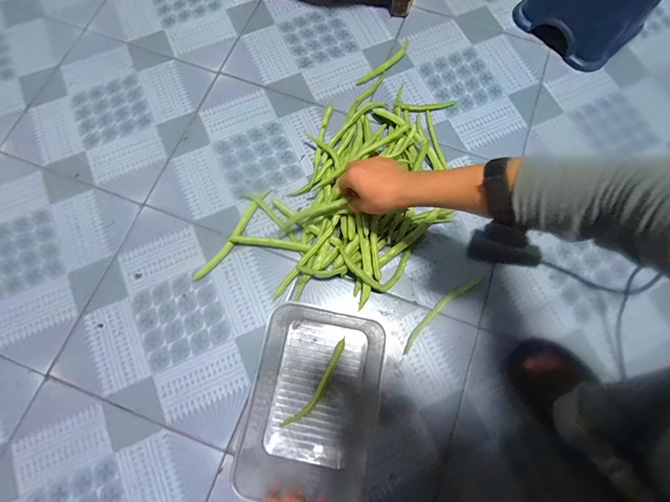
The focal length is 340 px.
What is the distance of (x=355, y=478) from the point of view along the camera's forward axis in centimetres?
49.4

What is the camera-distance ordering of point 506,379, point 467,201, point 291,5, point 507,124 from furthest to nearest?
point 291,5 → point 507,124 → point 506,379 → point 467,201

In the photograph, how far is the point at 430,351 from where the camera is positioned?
21.48 inches

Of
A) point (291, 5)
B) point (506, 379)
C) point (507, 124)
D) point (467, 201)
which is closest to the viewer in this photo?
point (467, 201)

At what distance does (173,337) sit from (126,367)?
3.19 inches

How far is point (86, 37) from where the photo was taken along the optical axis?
2.302 ft

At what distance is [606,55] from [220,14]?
78.3 centimetres

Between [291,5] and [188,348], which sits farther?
[291,5]

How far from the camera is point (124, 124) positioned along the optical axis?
0.645 meters

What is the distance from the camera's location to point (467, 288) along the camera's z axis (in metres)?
0.569

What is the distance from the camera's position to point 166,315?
21.77 inches

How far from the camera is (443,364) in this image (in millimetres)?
540

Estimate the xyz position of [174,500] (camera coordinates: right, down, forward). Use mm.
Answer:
(-227, 353, 487)

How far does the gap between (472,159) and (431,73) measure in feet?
0.662

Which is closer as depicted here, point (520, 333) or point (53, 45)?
point (520, 333)

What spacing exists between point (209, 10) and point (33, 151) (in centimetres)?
44.3

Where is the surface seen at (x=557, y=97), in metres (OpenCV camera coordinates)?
(0.438, -0.302, 0.678)

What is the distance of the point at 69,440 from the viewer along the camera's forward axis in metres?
0.504

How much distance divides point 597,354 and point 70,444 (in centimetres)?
80.6

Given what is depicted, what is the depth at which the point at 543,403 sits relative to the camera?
0.518 m

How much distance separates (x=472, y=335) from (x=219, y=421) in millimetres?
411

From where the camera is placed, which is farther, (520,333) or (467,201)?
(520,333)

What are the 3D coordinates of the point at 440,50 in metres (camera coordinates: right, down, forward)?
(0.217, -0.411, 0.706)
